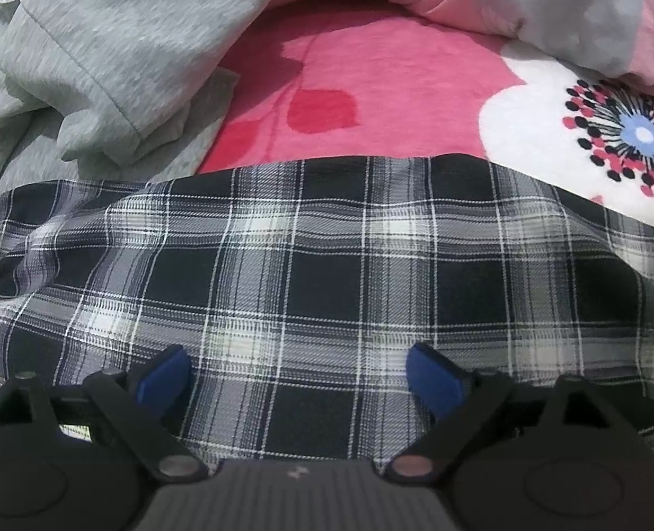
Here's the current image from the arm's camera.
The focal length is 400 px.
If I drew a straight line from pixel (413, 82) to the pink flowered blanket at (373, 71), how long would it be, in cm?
3.1 cm.

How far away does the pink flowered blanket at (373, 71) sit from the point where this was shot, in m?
0.254 m.

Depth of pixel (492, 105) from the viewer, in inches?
8.8 in.

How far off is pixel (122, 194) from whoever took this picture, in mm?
205 mm.

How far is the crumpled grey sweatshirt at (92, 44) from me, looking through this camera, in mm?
167 mm.

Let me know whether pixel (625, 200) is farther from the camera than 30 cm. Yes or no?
No.

